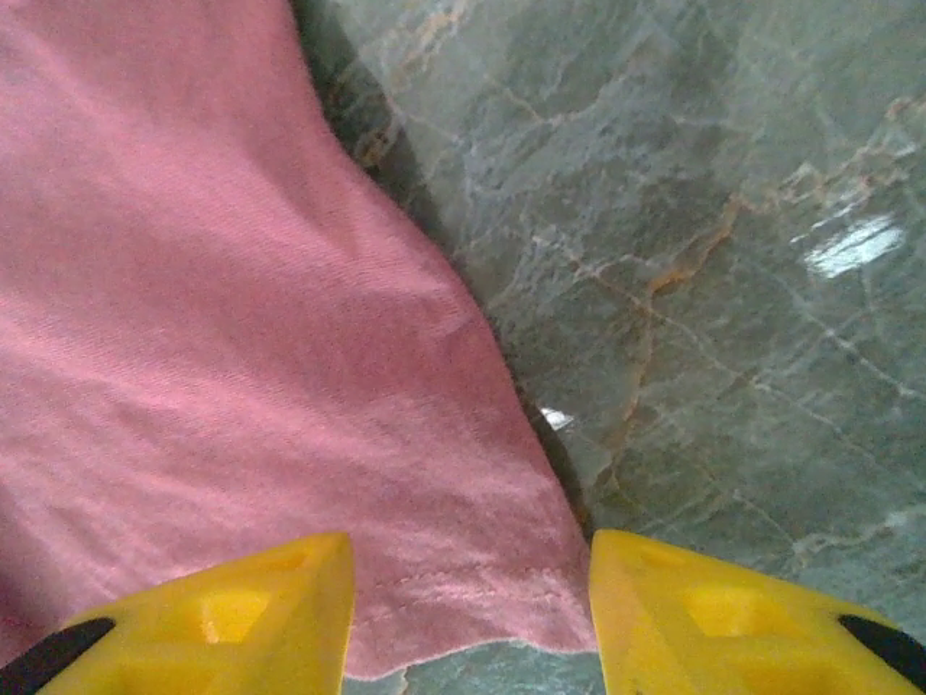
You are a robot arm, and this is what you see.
Please find the distance between the maroon cloth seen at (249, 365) and the gripper's fingertips. (Unit: mm) A rough figure will do.
49
